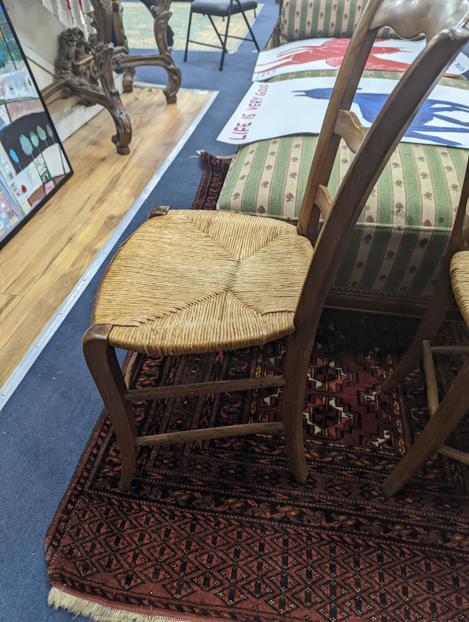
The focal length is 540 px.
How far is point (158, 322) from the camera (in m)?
1.08
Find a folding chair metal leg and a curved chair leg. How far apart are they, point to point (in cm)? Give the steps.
Folding chair metal leg: at (188, 36), depth ≈ 370.3 cm
Curved chair leg: at (111, 395), depth ≈ 111.8 cm
Difference in the image plane ≈ 206.0 cm
Depth difference = 370.3 − 111.8 = 258.5 cm
Straight-line distance = √(difference in the image plane² + depth difference²) = √(206.0² + 258.5²) = 330.5 cm
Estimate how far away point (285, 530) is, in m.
1.24
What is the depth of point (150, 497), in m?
1.30
